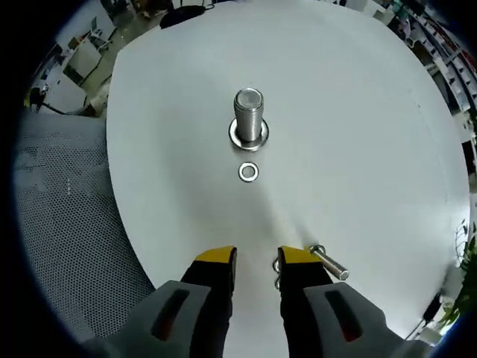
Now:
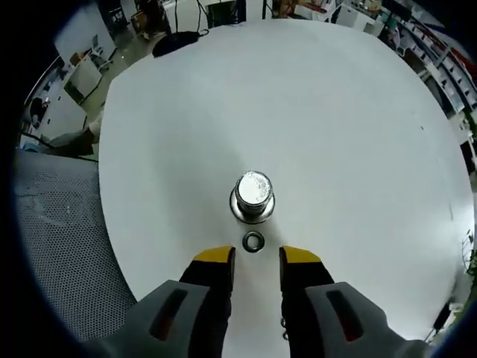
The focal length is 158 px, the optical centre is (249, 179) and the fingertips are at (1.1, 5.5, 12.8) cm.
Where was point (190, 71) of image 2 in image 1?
[195, 42]
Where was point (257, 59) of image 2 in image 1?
[260, 31]
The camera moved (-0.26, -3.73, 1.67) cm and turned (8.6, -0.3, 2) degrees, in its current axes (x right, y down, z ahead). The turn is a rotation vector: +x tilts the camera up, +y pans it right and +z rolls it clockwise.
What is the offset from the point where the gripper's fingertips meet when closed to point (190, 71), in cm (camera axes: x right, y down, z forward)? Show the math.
Same point in image 1: (195, 42)
Lens distortion: too large to triangulate
Depth ≈ 20.0 cm
Right of the camera ≈ -9.5 cm
Down from the camera ≈ -17.4 cm
Offset = (right, down, depth) − fingertips = (-9.5, -17.4, 20.0) − (1.1, 5.5, 12.8) = (-10.6, -22.9, 7.2) cm
Between the fingers? no
